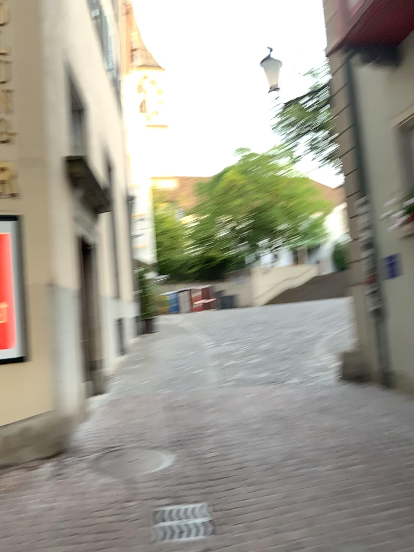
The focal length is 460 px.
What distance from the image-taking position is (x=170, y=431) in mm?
4953

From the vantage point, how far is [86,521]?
3.19 metres

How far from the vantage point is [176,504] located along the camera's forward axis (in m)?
3.41

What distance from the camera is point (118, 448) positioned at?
14.9ft

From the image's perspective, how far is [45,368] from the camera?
4727 mm

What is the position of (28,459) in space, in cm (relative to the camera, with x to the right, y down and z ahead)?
(-168, 173, 432)

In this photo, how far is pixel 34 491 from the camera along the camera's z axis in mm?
3697

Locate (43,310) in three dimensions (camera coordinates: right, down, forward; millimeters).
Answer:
(-1678, 368, 4715)

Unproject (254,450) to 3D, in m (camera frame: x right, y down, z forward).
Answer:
(0.43, 1.63, 4.27)

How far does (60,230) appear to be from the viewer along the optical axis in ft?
15.8

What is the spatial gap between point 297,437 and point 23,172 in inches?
151

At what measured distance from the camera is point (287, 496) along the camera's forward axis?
338 cm

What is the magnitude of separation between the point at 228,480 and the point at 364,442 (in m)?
1.36

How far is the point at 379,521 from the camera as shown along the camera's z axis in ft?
9.53
